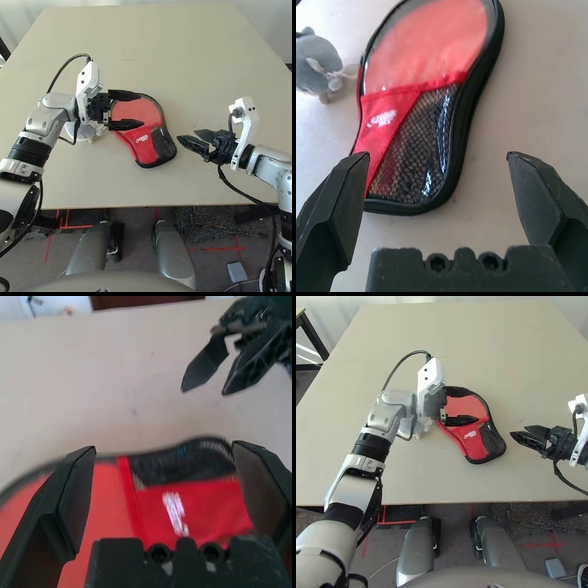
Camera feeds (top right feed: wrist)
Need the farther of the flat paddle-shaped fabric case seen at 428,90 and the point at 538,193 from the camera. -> The flat paddle-shaped fabric case seen at 428,90.
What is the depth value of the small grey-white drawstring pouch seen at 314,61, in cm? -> 27 cm.
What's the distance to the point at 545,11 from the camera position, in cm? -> 24 cm.
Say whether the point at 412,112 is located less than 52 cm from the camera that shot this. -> Yes.
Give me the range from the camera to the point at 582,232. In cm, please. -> 8 cm.
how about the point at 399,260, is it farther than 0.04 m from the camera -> Yes.
